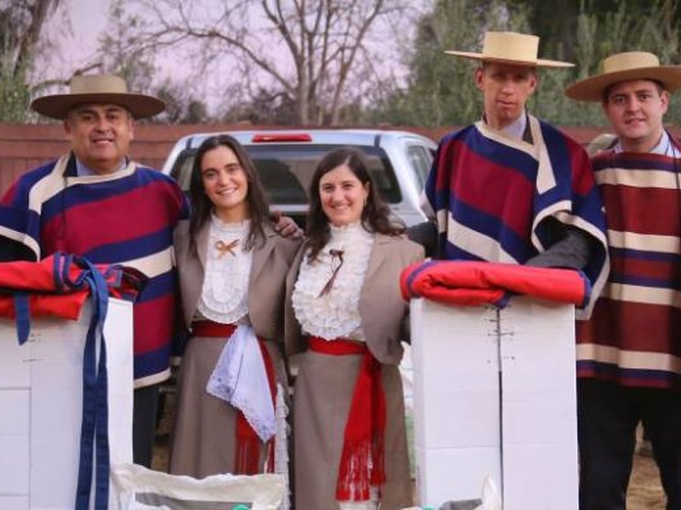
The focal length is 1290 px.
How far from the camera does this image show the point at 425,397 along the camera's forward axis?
11.7ft

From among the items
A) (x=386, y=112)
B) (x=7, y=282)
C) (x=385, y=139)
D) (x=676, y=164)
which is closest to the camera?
(x=7, y=282)

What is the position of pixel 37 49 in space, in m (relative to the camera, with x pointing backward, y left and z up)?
(-21.25, 5.00, 3.40)

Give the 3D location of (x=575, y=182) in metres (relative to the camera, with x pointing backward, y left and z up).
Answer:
(-4.19, -0.76, 0.23)

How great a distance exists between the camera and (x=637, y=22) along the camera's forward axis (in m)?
21.3

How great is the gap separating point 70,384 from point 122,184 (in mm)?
1078

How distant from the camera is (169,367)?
182 inches

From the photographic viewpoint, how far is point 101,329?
365 centimetres

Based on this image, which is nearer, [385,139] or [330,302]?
[330,302]

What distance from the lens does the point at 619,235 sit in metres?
4.22

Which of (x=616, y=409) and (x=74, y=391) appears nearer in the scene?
(x=74, y=391)

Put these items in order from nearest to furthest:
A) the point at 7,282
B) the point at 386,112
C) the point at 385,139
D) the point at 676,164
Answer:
the point at 7,282 → the point at 676,164 → the point at 385,139 → the point at 386,112

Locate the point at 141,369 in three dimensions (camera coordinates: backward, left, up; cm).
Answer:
(-447, 69, -40)

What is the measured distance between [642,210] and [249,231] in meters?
1.35

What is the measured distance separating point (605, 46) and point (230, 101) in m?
6.68

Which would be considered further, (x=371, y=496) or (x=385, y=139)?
(x=385, y=139)

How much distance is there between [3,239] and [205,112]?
1801 centimetres

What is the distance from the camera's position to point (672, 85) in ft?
14.5

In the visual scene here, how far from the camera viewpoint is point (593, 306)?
4.28 m

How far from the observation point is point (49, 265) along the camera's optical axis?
3.62 meters

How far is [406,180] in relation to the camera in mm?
7448

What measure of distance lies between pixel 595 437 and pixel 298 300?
3.60 feet

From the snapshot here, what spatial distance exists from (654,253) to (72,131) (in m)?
2.07
